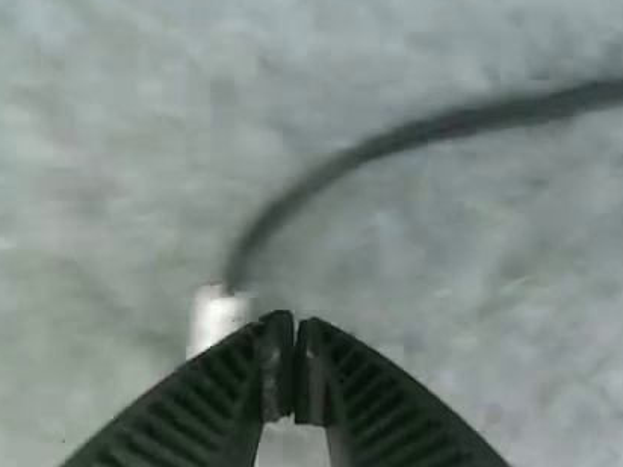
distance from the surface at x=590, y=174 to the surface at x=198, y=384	3 inches
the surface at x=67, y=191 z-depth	5 inches
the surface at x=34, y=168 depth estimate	5 inches
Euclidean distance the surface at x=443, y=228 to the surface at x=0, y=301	4 inches
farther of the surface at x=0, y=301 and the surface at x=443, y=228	the surface at x=0, y=301
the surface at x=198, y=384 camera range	4 inches
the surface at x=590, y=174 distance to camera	4 inches
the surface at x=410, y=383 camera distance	4 inches
